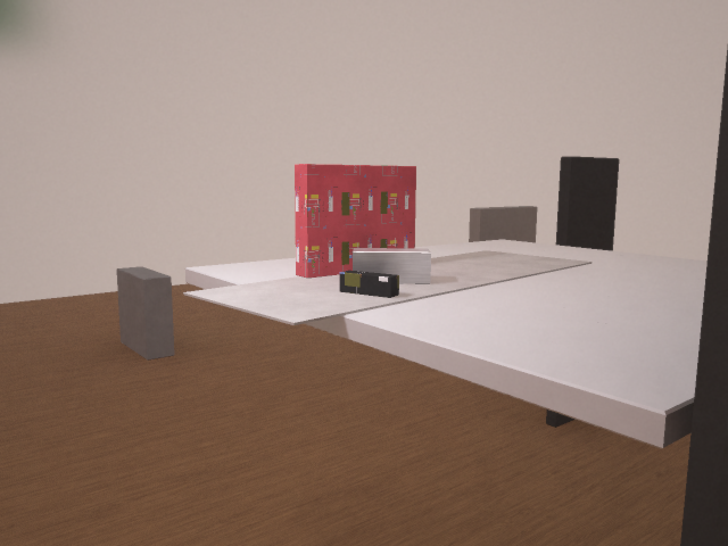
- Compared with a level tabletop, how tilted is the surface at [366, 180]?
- 90 deg.
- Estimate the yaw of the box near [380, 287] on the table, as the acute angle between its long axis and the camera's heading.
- 59 deg.
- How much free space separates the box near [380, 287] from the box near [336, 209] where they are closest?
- 0.109 metres.
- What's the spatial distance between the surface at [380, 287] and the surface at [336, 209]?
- 0.203 metres.
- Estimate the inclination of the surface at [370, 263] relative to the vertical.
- 0 deg.
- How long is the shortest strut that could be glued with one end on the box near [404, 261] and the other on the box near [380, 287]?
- 0.046 metres.
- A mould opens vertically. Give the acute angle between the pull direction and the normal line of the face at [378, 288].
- 90 deg.
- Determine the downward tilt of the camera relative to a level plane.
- 9 deg.
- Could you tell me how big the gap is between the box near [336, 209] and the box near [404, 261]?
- 0.039 metres.
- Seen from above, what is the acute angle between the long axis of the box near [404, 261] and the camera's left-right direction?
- 1 deg.
